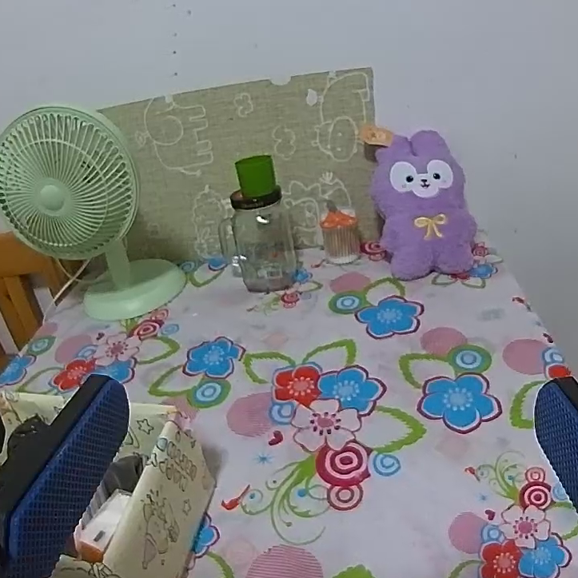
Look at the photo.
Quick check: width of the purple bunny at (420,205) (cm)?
13.3
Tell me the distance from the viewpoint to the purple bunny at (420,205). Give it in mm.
674
